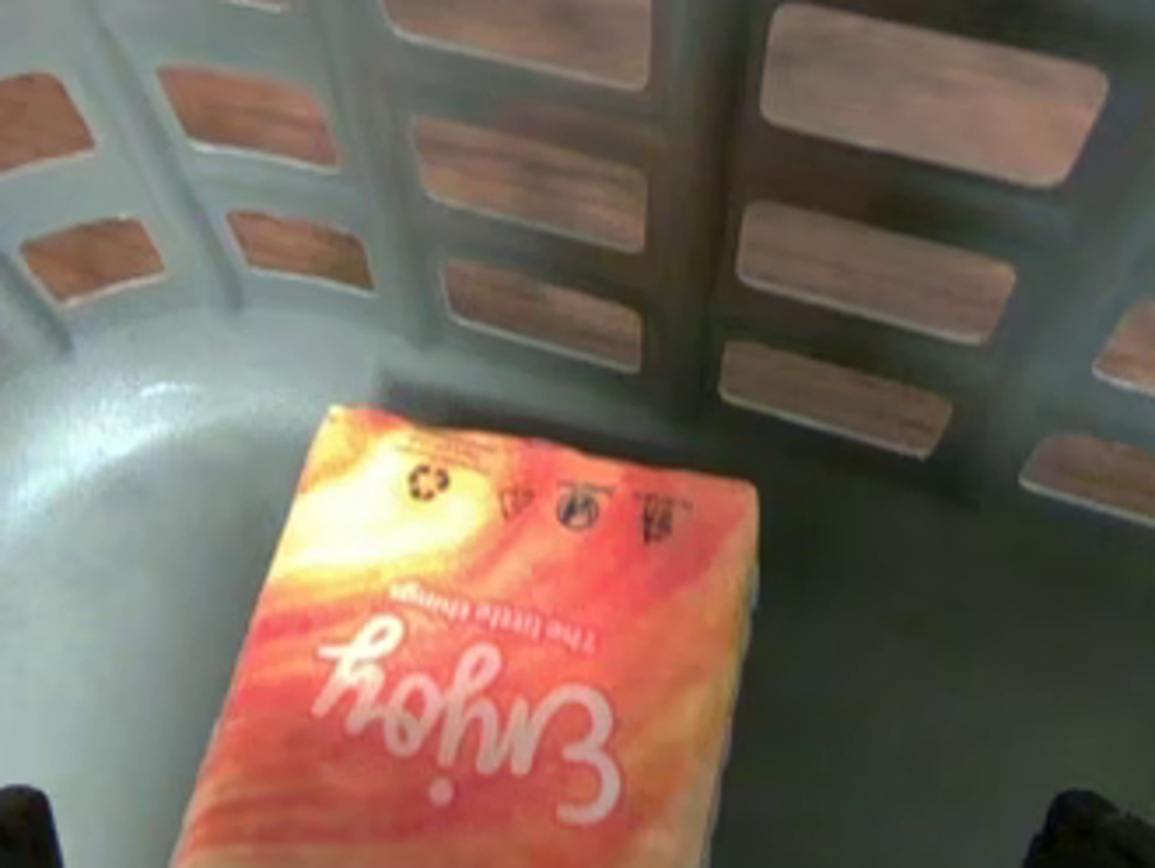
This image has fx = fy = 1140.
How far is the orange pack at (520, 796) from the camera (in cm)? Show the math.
Actual size: about 5.3 cm
Edges: (214, 740), (710, 831)
Apparent size = sqrt((710 - 214)^2 + (831 - 740)^2) = 504 px
Distance = focal length * actual size / apparent size = 1140 * 5.3 / 504 = 12.0 cm
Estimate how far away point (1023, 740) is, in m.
0.14
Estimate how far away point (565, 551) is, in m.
0.13
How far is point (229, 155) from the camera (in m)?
0.15
